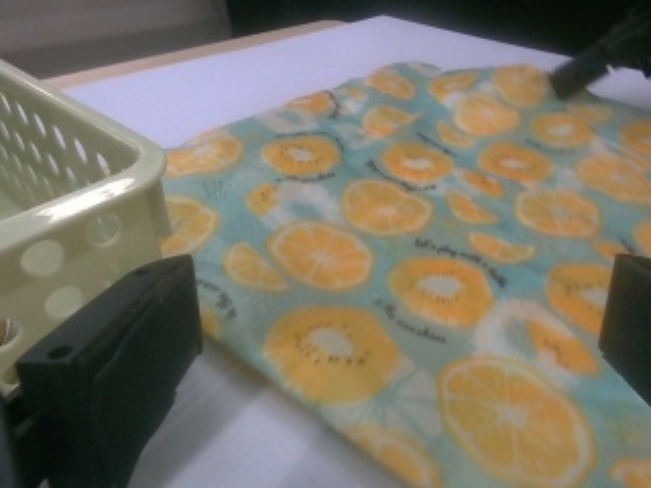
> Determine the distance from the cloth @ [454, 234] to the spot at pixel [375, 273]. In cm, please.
5.5
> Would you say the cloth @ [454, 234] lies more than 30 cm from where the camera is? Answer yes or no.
No
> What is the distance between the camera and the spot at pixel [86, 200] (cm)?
10.7
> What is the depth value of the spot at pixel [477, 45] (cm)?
53.3
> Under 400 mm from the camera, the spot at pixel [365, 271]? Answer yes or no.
Yes
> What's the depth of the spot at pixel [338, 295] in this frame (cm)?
20.0
